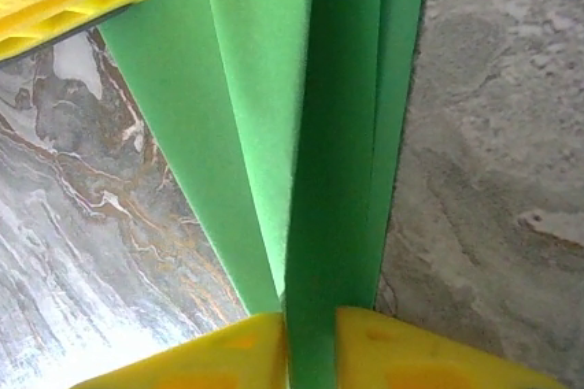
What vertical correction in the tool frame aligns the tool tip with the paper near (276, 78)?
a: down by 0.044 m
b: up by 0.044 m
b
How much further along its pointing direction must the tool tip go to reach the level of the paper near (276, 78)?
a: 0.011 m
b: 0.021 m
a
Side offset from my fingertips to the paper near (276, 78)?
left by 0.005 m
